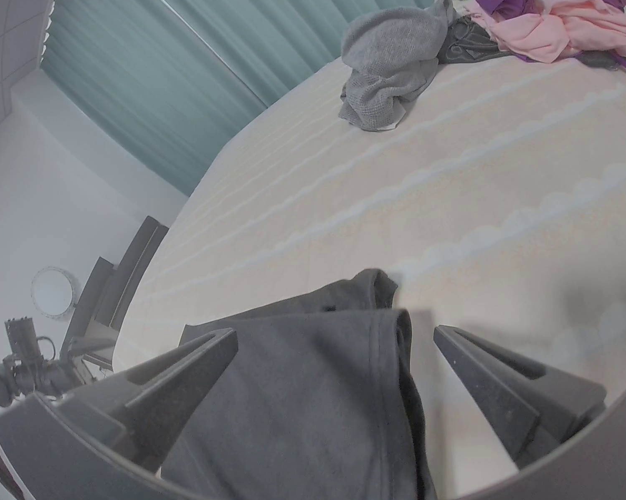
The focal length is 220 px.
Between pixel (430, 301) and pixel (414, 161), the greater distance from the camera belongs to pixel (414, 161).
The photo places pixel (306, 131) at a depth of 41 centimetres.
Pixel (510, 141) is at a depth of 12 centimetres.
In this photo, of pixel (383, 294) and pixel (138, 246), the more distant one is pixel (138, 246).
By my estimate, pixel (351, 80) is 23 centimetres from the camera.
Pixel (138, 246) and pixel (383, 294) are 263 centimetres apart.
